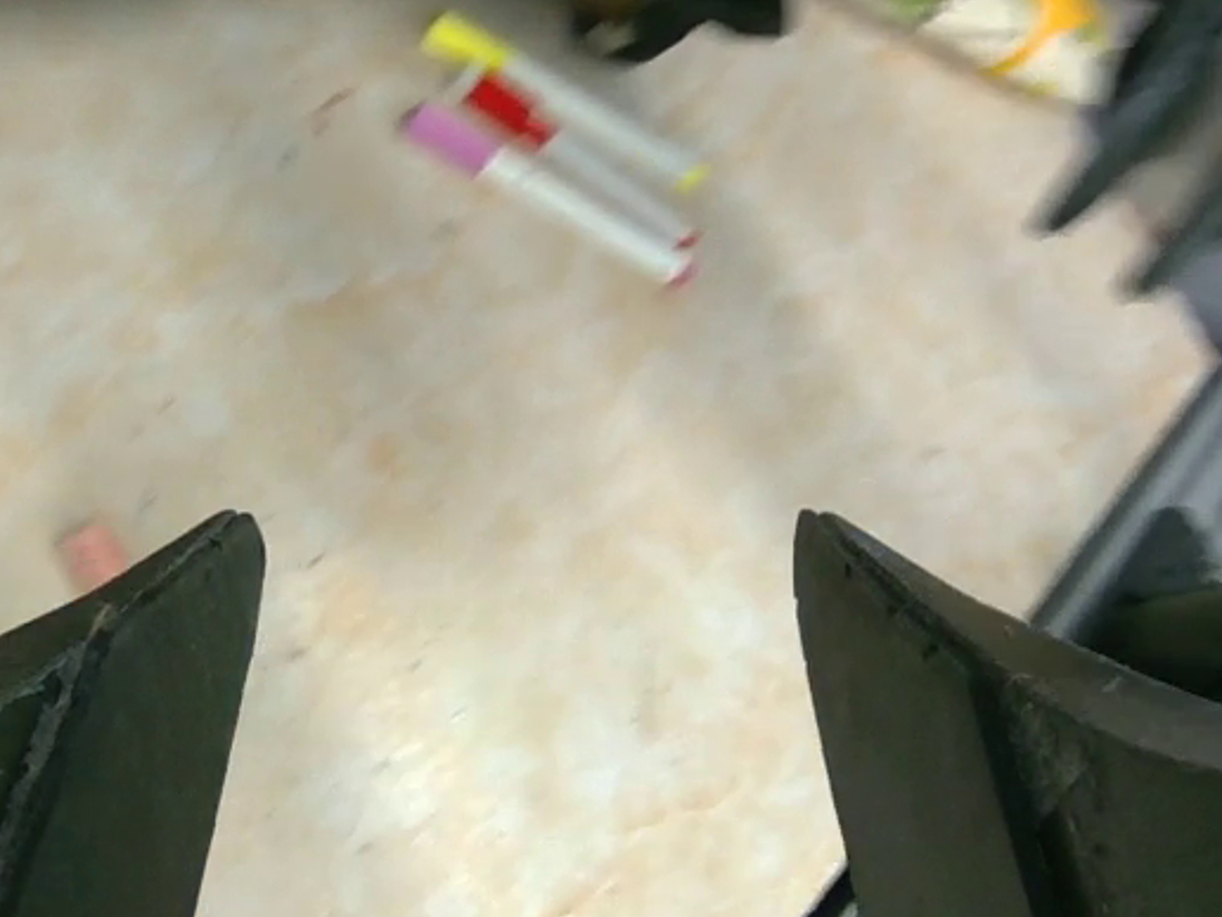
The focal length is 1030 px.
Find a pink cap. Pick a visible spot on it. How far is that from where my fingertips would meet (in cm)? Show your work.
Where the fingertips would meet: at (526, 541), depth ≈ 14.9 cm
Pink cap: at (436, 129), depth ≈ 34.9 cm
Forward = object depth - fingertip depth = 34.9 - 14.9 = 20.0 cm
Right of the fingertips ≈ -3.0 cm
Down from the fingertips ≈ -11.4 cm
Straight-line distance = sqrt(forward^2 + right^2 + down^2) = sqrt(20.0^2 + (-3.0)^2 + (-11.4)^2) = 23.2 cm
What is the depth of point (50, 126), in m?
0.289
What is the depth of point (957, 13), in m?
0.519
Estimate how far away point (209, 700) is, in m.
0.124
